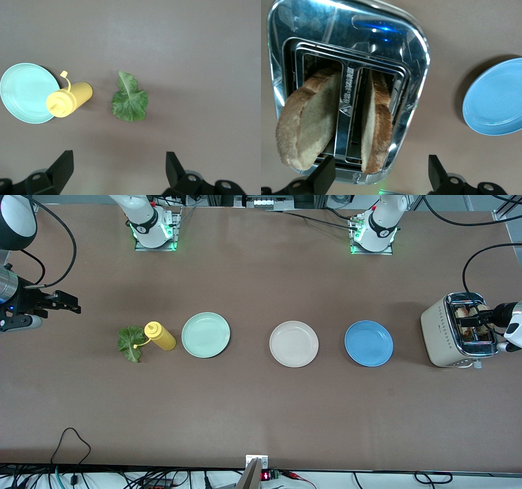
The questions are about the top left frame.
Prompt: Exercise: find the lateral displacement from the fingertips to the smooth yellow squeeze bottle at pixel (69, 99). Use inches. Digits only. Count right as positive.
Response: -5.0

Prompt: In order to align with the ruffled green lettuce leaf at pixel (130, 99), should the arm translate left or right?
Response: right

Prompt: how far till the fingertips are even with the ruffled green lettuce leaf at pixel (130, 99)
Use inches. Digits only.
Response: 13.3

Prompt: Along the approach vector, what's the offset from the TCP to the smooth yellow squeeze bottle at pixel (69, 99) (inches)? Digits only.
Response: 7.8

